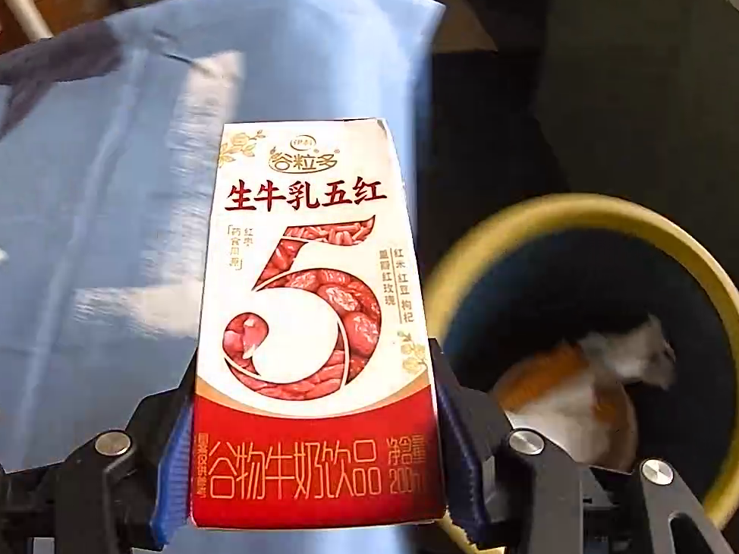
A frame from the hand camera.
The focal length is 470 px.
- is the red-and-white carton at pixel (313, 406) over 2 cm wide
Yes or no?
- yes
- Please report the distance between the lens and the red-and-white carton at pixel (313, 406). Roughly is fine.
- approximately 4 in
